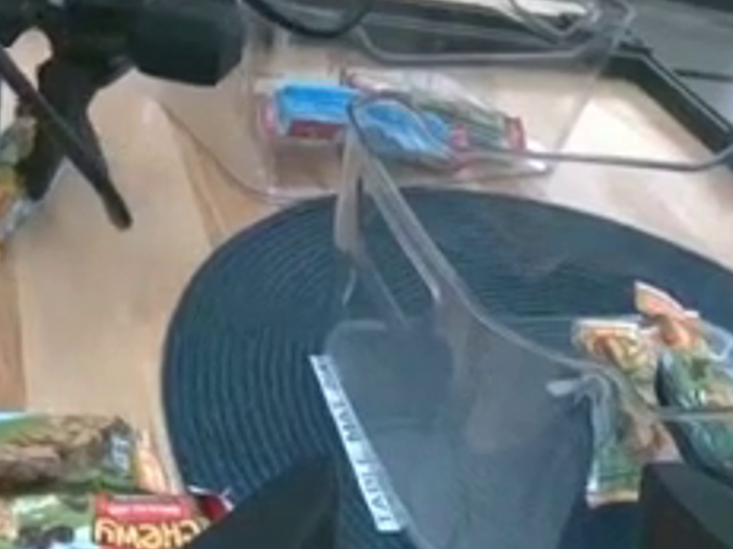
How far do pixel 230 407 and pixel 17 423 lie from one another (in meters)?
0.085

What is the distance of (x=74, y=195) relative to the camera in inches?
19.77

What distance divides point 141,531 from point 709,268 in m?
0.396

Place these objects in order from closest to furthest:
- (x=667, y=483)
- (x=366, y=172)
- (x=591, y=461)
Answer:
1. (x=667, y=483)
2. (x=591, y=461)
3. (x=366, y=172)

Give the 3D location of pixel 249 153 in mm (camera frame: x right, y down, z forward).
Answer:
(-61, -63, 550)

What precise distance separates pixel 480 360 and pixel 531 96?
337 millimetres

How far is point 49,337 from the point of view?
410 millimetres

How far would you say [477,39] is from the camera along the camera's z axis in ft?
1.952

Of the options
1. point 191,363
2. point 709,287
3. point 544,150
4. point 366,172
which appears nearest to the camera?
point 366,172

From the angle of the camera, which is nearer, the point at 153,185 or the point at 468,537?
the point at 468,537

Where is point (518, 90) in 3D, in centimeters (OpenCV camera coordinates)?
(8.9, -10.7, 60.6)

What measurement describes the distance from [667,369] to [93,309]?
24.9 cm

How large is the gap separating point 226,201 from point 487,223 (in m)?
0.145

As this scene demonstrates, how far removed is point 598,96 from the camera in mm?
803

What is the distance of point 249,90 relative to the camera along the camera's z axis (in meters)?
0.545

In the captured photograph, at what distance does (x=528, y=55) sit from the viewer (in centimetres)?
59.2

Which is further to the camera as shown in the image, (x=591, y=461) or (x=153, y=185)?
(x=153, y=185)

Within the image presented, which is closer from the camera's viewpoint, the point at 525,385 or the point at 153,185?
the point at 525,385

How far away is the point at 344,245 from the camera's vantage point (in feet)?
1.297

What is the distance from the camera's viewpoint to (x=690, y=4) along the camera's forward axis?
14.190ft

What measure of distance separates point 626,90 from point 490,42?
277 mm

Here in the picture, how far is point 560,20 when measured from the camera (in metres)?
0.664

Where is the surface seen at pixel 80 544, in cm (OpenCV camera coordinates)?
(-8.5, 8.1, 30.6)
